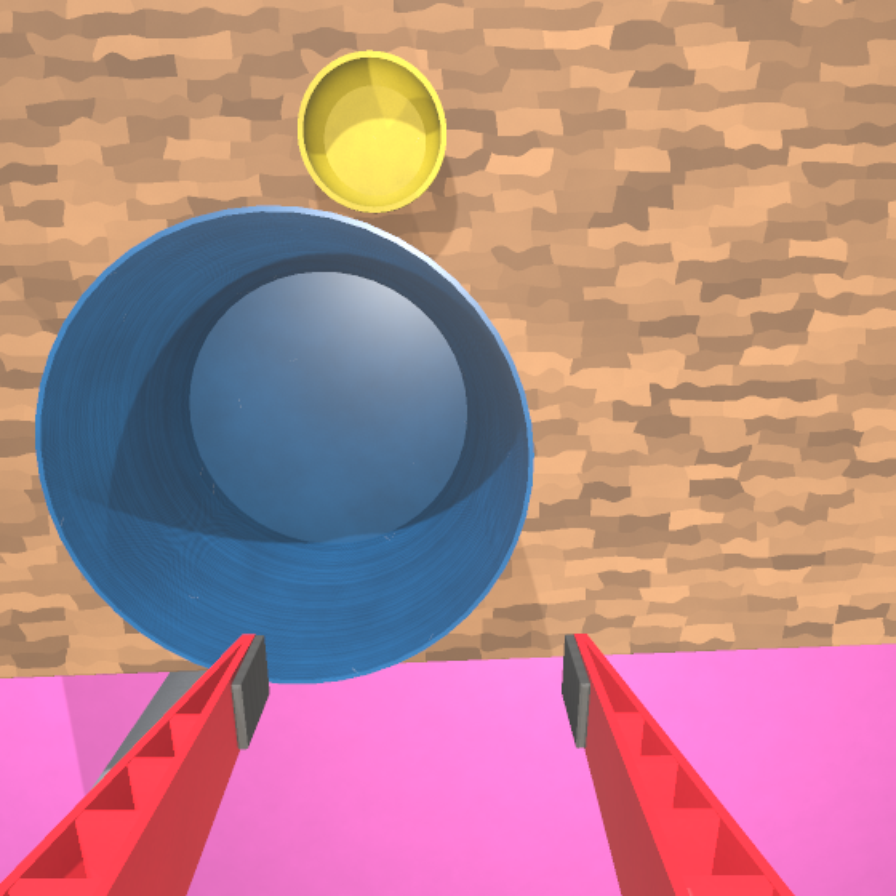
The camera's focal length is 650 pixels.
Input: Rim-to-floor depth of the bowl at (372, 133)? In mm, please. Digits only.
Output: 20
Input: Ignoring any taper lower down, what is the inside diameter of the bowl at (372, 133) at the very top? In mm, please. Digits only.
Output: 79
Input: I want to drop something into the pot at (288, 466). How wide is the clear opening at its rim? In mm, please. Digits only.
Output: 227
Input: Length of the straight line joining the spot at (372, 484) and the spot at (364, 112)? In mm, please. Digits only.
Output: 231
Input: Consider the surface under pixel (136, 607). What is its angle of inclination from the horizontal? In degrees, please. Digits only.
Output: 86
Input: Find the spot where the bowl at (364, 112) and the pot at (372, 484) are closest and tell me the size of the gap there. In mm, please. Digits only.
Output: 29
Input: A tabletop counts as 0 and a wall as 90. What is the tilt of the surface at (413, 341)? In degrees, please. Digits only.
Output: 0
